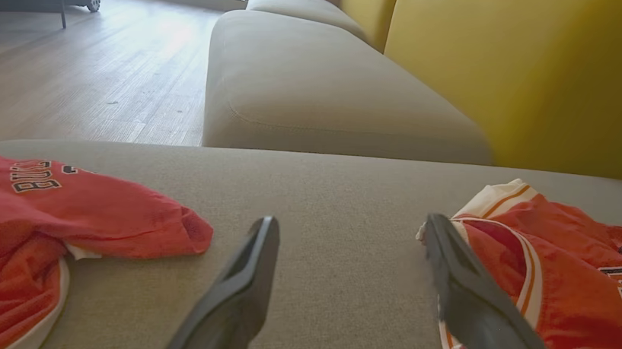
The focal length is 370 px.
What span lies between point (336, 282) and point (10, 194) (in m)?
0.220

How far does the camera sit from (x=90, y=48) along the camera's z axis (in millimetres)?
1746

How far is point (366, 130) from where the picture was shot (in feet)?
2.214

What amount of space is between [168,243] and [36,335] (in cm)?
8.3

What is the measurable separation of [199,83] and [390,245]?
4.755ft

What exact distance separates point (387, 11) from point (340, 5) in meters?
0.851

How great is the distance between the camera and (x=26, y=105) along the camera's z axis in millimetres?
1197

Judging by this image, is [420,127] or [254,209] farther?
[420,127]

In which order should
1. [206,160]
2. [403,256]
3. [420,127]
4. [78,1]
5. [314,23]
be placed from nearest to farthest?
[403,256] < [206,160] < [420,127] < [314,23] < [78,1]

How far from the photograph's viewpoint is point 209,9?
2969 millimetres

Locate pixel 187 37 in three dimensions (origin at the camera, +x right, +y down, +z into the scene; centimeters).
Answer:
(-69.9, -78.0, 216.4)

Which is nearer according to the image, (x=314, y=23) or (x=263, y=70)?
(x=263, y=70)

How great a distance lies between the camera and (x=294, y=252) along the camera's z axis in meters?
0.288

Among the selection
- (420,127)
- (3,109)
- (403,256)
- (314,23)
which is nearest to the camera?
(403,256)

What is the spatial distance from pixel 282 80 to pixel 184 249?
1.761 ft

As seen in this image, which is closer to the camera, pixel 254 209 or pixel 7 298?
pixel 7 298

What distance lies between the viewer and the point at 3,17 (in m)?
1.933

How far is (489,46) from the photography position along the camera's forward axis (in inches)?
32.37

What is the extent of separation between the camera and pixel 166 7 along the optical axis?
2719mm

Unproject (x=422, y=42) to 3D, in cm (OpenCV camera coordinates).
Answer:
(35.6, -42.9, 116.5)

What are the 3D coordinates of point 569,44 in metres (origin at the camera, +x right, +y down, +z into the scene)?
(0.464, -0.235, 0.617)

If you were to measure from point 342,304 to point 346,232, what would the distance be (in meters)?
0.076

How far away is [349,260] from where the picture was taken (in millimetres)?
286
